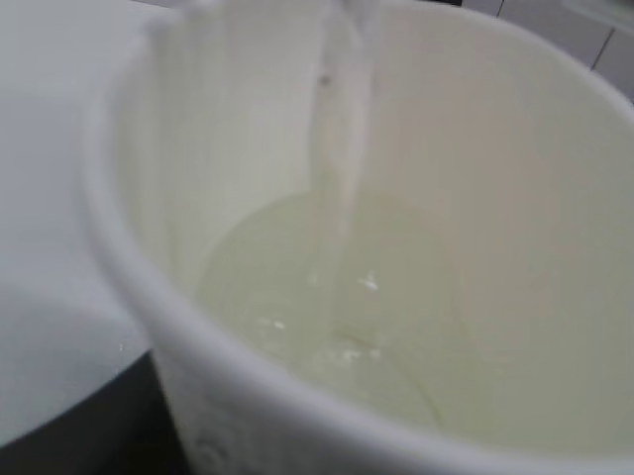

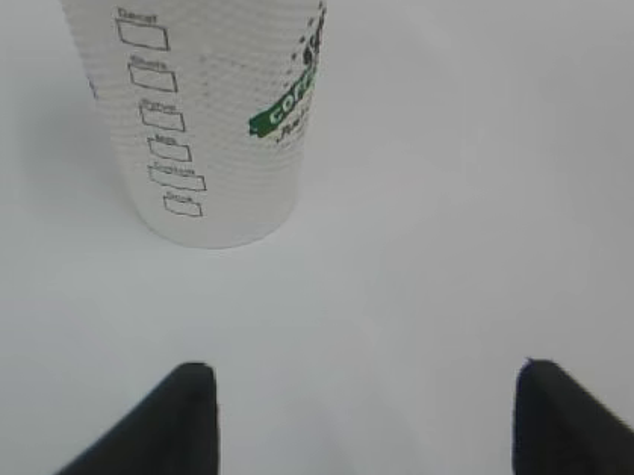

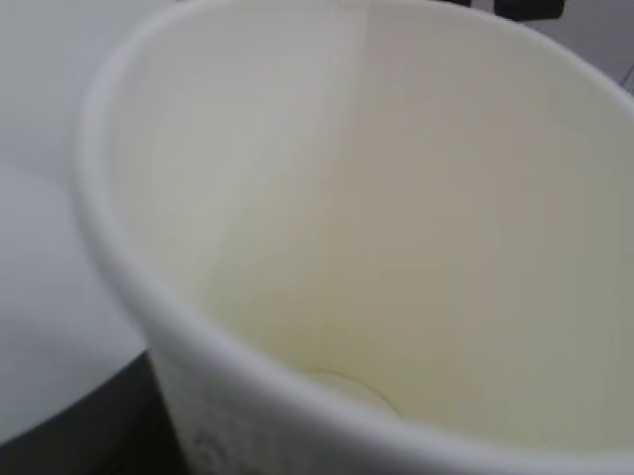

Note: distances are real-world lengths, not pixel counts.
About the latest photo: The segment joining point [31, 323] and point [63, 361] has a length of 19 mm.
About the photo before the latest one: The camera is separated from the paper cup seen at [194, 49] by 171 mm.
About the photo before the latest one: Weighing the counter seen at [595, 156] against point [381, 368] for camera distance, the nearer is point [381, 368].
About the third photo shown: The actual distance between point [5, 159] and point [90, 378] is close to 128 mm.
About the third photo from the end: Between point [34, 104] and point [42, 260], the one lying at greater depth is point [34, 104].
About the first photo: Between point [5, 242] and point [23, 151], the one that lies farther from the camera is point [23, 151].
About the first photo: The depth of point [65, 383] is 178 mm.
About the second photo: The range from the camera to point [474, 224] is 253 mm.
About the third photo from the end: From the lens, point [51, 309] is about 198 mm away.
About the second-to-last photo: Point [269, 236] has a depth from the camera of 247 mm.
